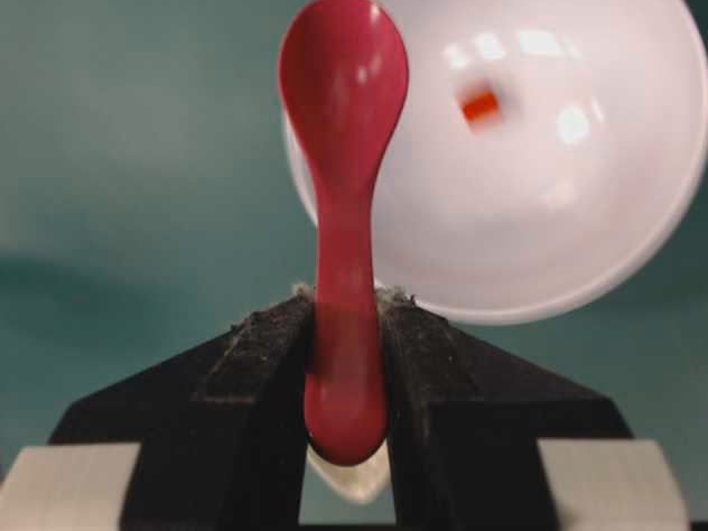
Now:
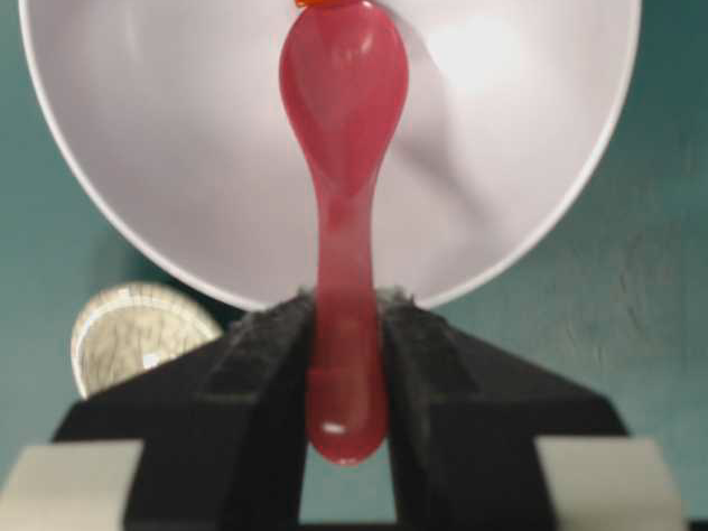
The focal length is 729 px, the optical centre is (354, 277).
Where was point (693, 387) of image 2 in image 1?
out of view
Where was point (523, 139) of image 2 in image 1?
[646, 194]
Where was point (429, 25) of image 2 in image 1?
[573, 129]
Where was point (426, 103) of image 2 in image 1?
[572, 184]
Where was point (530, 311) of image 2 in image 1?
[671, 360]
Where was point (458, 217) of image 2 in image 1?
[598, 254]
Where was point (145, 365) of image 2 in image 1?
hidden
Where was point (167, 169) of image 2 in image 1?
[381, 227]
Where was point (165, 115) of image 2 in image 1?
[381, 194]
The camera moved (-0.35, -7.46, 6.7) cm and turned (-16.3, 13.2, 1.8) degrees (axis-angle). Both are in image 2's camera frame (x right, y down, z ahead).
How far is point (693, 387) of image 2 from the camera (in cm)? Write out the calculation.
In image 1: out of view, so can't triangulate
Estimated depth ≈ 27.6 cm
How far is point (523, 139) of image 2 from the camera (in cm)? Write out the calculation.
In image 1: (646, 194)
Lens distortion: small
Corrected for the turn = (646, 194) rotated by (16.3, -13.2, -1.8) degrees = (472, -24)
Disparity in y = -24 - 139 = -163 px
Pixels from centre = -24 - 277 = -301 px
Depth = (focal length * move down - pixels from centre * move ahead) / disparity = (729 * (-7.46) - (-301) * 6.7) / (-163) = (-5438.34 - (-2016.7)) / (-163) = -3421.64 / (-163) = 21.0 cm
